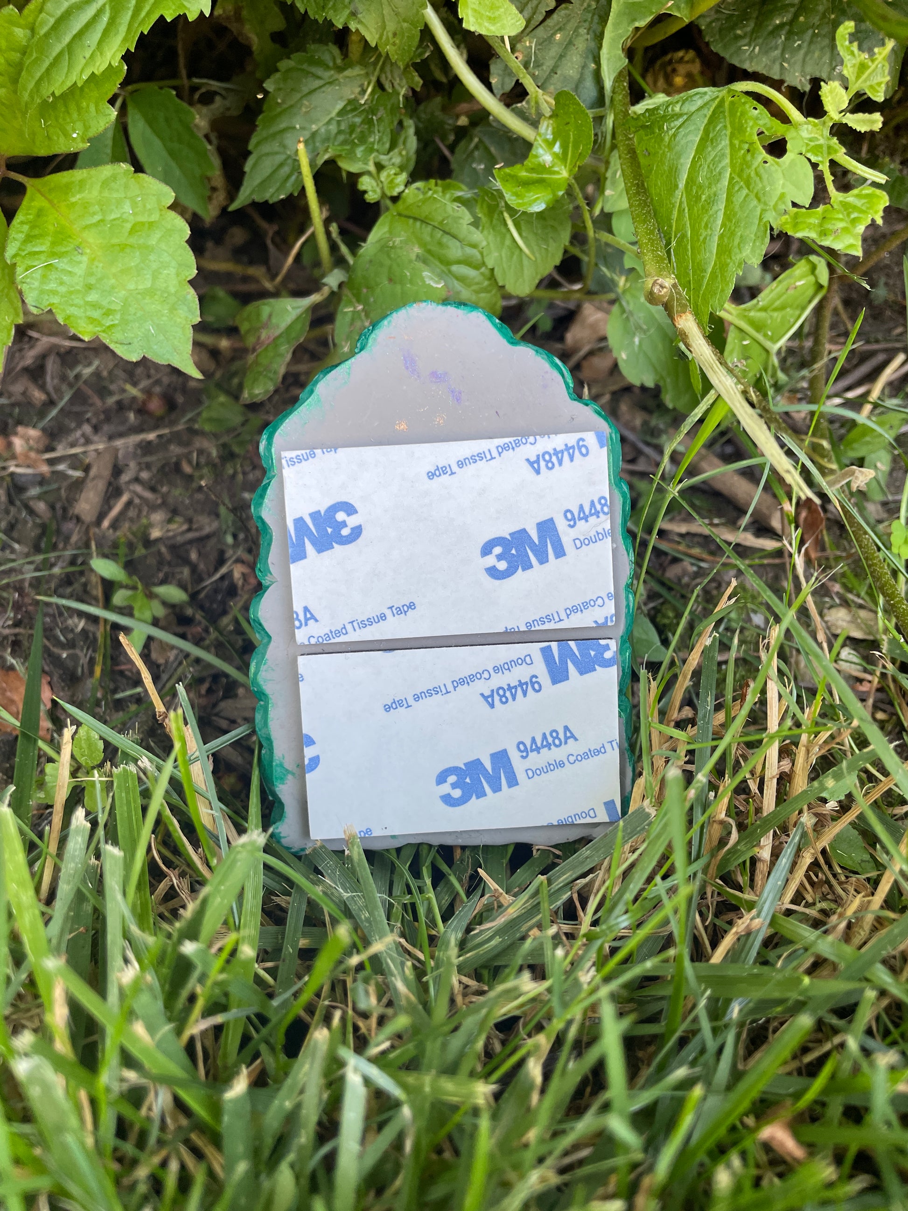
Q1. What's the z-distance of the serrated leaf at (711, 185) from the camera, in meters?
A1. Roughly 0.197 m.

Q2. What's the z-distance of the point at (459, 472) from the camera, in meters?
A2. Roughly 0.215 m.

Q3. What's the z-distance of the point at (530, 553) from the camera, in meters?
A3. Roughly 0.217 m.

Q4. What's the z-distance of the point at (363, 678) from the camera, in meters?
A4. Roughly 0.216 m.

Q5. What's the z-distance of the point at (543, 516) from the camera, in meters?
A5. Roughly 0.216 m.

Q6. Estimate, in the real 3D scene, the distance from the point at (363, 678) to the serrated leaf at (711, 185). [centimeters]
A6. I'd say 10.9 cm.

